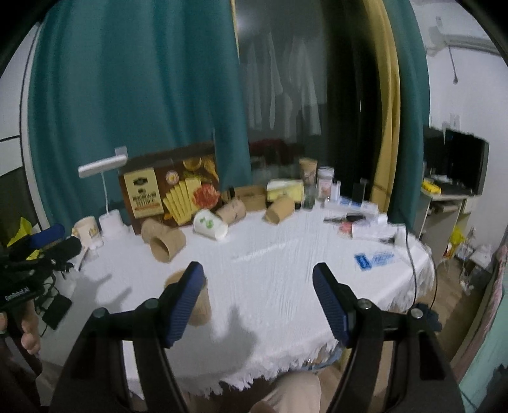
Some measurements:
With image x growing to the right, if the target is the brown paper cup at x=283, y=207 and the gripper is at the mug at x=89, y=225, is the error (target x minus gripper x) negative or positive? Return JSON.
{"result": "positive"}
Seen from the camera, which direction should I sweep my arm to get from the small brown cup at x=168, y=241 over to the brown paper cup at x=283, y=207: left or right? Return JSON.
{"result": "right"}
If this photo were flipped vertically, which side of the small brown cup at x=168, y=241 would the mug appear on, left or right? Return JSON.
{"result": "left"}
